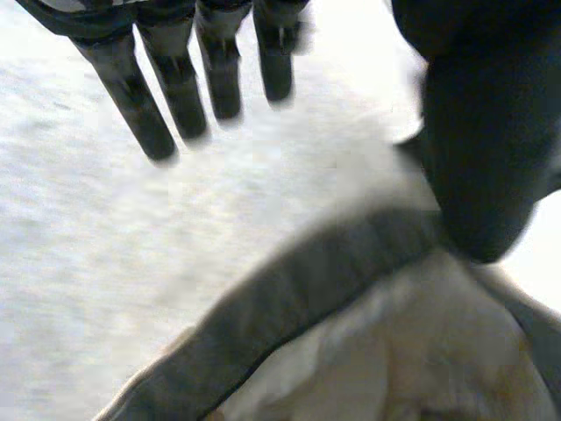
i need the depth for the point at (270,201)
97.0 cm.
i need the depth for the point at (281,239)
94.5 cm.
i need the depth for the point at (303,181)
109.8 cm.
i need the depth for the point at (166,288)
69.4 cm.
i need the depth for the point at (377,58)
155.3 cm.
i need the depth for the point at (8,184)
58.0 cm.
